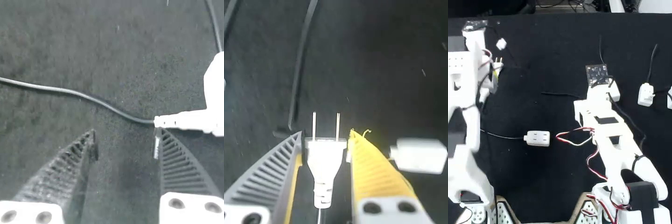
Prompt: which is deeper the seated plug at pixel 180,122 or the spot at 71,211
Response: The seated plug at pixel 180,122 is farther.

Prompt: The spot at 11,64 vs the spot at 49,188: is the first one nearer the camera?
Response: no

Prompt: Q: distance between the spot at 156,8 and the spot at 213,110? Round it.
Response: Around 10 cm.

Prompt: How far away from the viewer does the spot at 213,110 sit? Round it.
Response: 14 cm, roughly.

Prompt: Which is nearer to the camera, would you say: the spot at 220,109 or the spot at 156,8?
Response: Looks like the spot at 220,109.

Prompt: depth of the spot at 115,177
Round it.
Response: Around 15 cm.

